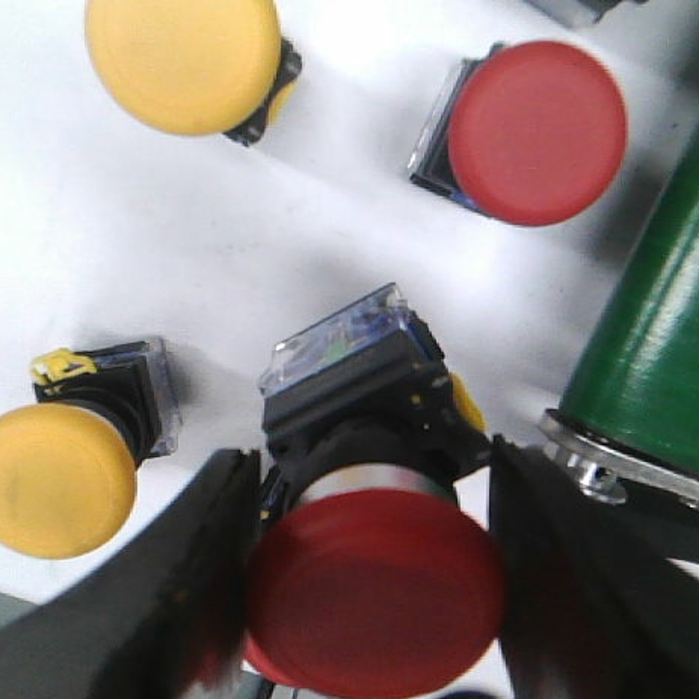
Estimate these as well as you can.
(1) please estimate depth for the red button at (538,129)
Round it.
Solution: Maybe 0.16 metres.
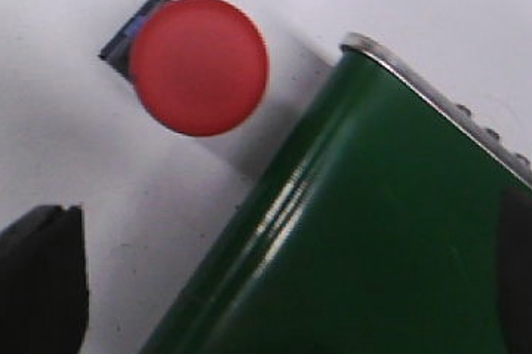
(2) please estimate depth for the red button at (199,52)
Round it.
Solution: Maybe 0.20 metres.
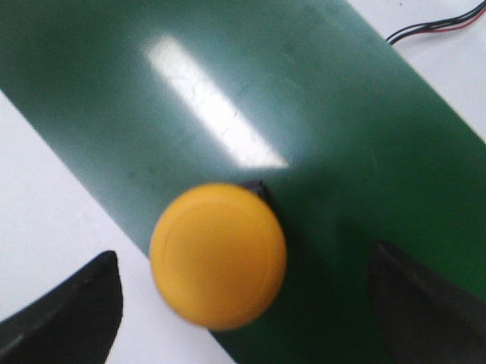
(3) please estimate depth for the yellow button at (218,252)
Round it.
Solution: Maybe 0.10 metres.
